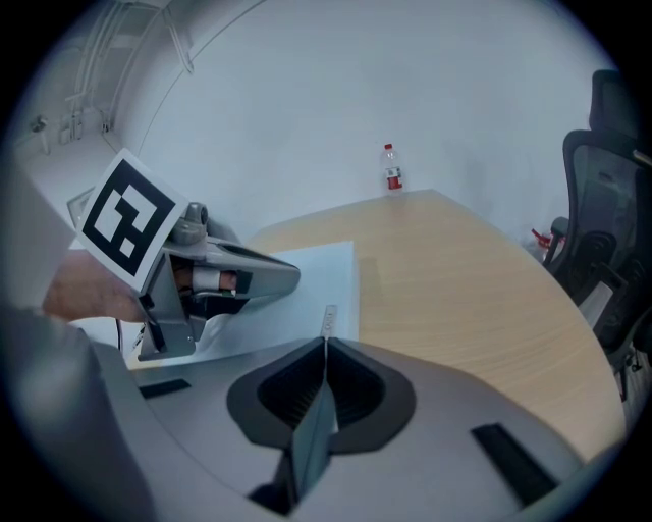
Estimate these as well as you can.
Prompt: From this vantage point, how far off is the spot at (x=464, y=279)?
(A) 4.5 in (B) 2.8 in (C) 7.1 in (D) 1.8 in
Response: (C)

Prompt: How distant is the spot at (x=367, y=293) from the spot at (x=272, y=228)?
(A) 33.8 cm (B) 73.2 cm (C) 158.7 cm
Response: (B)

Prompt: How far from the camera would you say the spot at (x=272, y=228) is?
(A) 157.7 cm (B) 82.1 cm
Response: (B)

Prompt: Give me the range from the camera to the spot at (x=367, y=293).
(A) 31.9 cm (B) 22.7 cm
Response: (B)

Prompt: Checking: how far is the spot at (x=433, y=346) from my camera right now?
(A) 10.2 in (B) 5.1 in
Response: (B)

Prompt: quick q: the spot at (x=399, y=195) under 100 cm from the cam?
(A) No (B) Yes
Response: (B)

